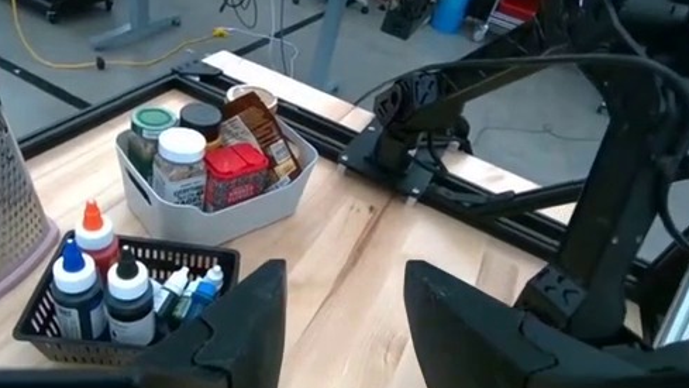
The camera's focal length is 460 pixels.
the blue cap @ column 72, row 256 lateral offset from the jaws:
Left: 7 in.
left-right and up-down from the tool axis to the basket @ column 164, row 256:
Left: 6 in; down: 5 in.
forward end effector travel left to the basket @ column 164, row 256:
11 in.
